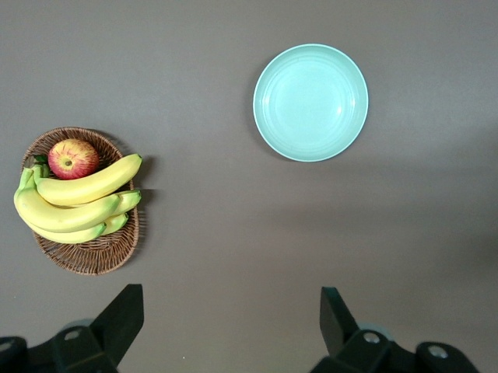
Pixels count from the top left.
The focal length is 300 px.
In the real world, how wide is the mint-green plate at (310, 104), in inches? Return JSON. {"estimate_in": 7.8}
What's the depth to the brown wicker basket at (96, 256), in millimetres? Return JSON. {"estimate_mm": 585}
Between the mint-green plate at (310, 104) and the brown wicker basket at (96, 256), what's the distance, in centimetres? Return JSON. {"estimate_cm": 50.0}
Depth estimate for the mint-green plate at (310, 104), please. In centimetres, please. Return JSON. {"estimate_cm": 54.0}
